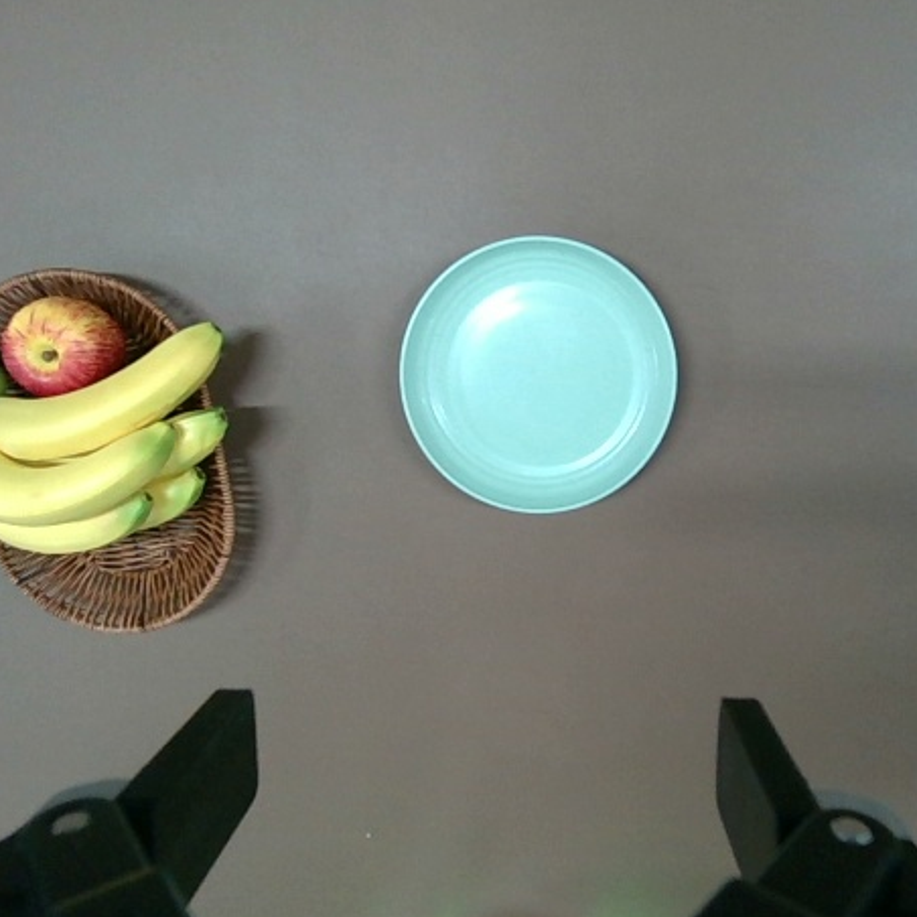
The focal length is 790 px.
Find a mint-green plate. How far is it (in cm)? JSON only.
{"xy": [538, 354], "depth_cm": 58.1}
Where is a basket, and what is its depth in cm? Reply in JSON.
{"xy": [140, 583], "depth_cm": 62.6}
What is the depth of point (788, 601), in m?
0.611
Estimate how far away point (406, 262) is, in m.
0.577
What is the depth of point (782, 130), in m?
0.545
